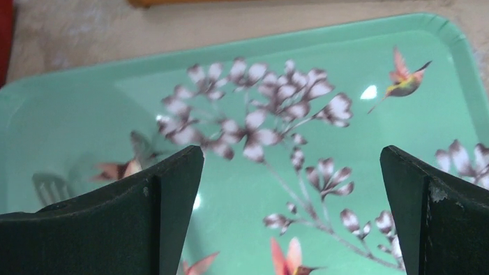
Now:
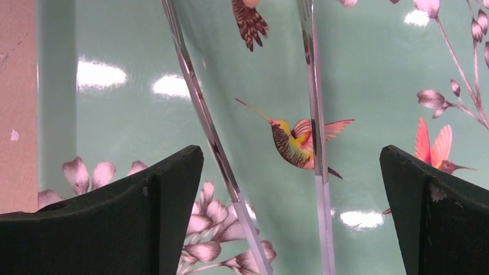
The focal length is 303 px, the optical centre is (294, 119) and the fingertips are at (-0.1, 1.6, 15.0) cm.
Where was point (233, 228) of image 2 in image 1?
out of view
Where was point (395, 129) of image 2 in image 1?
[253, 252]
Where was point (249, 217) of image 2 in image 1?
out of view
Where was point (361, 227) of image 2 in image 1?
out of view
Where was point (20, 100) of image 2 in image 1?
out of view
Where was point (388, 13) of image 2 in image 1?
[227, 168]
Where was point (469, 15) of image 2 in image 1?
[287, 152]
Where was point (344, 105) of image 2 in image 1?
[209, 241]
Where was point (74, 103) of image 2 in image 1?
out of view
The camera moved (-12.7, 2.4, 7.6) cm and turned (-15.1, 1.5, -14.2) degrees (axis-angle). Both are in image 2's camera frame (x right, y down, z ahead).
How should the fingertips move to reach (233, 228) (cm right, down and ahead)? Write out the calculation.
Match in image 1: out of view, so can't triangulate
Estimated depth ≈ 19.5 cm
Right of the camera = (x - centre x) · depth / focal length = (233 - 294) · 19.5 / 303 = -3.9 cm
Down from the camera = (y - centre y) · depth / focal length = (228 - 119) · 19.5 / 303 = 7.0 cm
From the fingertips = (right, down, depth) - fingertips = (-3.9, 7.0, 19.5) - (-0.1, 1.6, 15.0) = (-3.8, 5.4, 4.5) cm
Between the fingers? no
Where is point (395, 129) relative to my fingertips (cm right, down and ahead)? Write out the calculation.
Match in image 1: (253, 252)
Lens distortion: small
Corrected for the turn = (253, 252) rotated by (15.1, -1.5, 14.2) degrees = (228, 152)
Parallax in x = 228 - 395 = -167 px
Pixels from centre = 228 - 294 = -66 px
Depth = (focal length · move right - pixels from centre · move ahead) / parallax = (303 · (-12.7) - (-66) · 7.6) / (-167) = (-3848.1 - (-501.6)) / (-167) = -3346.5 / (-167) = 20.0 cm
Right of the camera = (x - centre x) · depth / focal length = (395 - 294) · 20.0 / 303 = 6.7 cm
Down from the camera = (y - centre y) · depth / focal length = (129 - 119) · 20.0 / 303 = 0.7 cm
From the fingertips = (right, down, depth) - fingertips = (6.7, 0.7, 20.0) - (-0.1, 1.6, 15.0) = (6.8, -0.9, 5.0) cm
Between the fingers? no
